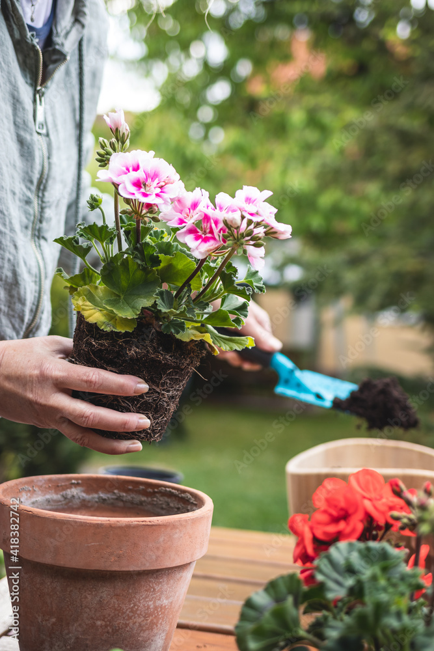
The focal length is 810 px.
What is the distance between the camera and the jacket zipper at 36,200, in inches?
The jacket zipper at 36,200 sits about 40.9 in away.
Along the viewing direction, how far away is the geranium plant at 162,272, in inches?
Roughly 33.3 in.
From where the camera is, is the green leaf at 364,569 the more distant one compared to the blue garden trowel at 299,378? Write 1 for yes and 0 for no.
0
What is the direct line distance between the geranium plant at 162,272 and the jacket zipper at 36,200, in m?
Somewhere around 0.282 m.
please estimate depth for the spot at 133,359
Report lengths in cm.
Maybe 84.5 cm.
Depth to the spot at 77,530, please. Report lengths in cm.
That's 78.2 cm.
